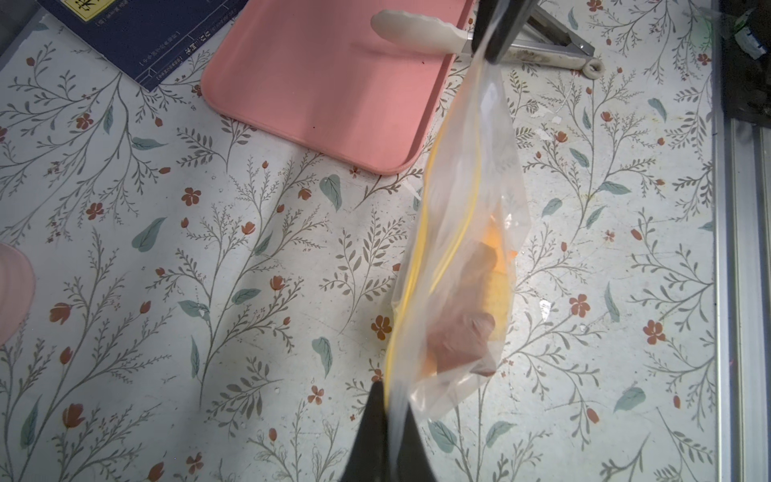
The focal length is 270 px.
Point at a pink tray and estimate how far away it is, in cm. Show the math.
Position in the image: (303, 74)
Opposite edges: (238, 20), (441, 92)
Size in the image = √((441 − 238)² + (92 − 20)²) = 215 px
True size ≈ 22.3 cm
Distance = focal length × true size / size in the image = 270 × 22.3 / 215 = 28.0 cm
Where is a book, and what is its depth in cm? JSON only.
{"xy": [145, 35], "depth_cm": 26.9}
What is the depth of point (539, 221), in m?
0.245
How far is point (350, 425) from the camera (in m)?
0.200
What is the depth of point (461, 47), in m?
0.262
